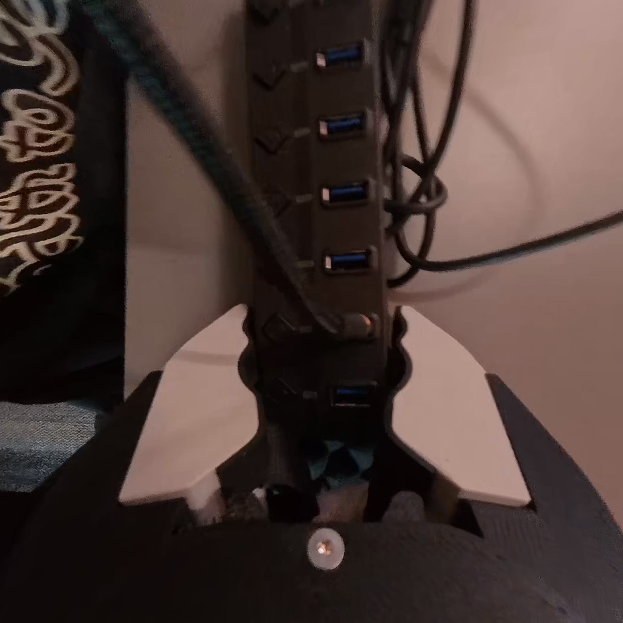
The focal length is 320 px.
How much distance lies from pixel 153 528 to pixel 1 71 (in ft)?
0.634

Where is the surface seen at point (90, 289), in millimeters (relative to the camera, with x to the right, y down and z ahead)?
(-115, -11, 175)

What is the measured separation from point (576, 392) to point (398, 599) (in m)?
0.164

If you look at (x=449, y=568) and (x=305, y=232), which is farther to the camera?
(x=305, y=232)

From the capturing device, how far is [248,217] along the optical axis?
8.6 centimetres

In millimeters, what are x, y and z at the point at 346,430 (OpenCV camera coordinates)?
(12, 39, 100)

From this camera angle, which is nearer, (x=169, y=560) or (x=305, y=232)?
(x=169, y=560)

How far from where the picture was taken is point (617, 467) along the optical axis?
6.10 inches

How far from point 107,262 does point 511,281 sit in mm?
200

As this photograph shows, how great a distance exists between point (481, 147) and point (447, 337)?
0.097m

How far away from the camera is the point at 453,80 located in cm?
13.6

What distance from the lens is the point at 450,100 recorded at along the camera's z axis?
136mm

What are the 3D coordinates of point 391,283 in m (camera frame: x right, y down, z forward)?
(0.037, -0.013, 0.144)

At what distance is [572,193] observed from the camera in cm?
14.6

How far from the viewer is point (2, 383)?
18.8 centimetres

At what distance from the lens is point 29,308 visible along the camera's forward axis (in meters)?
0.167

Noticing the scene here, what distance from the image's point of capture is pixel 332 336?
10.3 centimetres

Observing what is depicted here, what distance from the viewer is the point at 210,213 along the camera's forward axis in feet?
0.472

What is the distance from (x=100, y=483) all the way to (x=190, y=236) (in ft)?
0.346

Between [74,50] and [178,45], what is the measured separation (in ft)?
0.206
